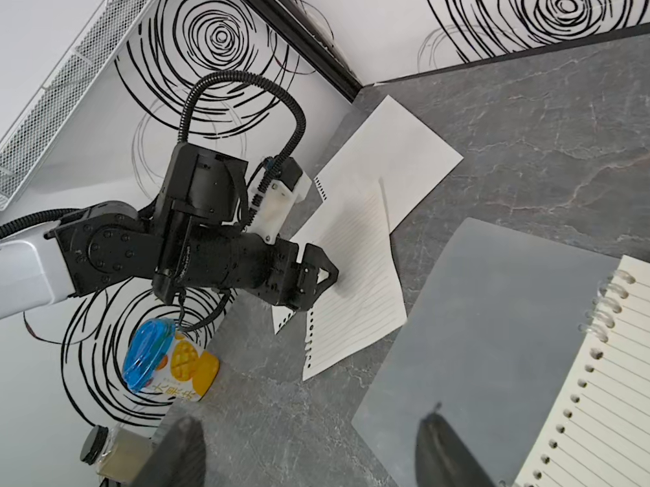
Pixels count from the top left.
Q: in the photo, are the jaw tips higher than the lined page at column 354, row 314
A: No.
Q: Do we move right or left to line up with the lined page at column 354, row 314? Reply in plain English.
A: With respect to the fingers, the lined page at column 354, row 314 is located on the right.
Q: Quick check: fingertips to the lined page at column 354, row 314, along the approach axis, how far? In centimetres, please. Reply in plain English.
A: The forward distance from the fingertips along the gripper's pointing direction to the lined page at column 354, row 314 is 29.9 centimetres.
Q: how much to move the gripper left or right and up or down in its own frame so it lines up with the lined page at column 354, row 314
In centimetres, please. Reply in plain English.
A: The sideways and vertical offset from the gripper's axis to the lined page at column 354, row 314 is 4.5 centimetres to the right and 23.5 centimetres down.
